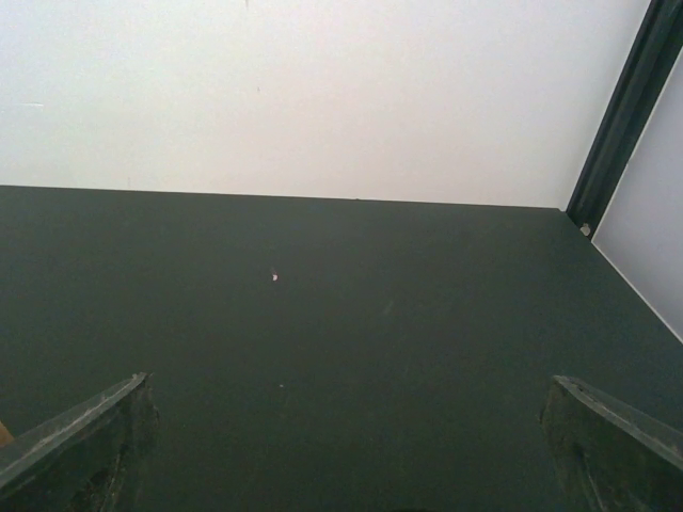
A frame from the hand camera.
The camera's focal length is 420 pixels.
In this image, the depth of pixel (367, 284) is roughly 350 mm.
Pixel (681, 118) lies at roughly 386 mm from the camera.
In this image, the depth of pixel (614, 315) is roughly 332 mm.
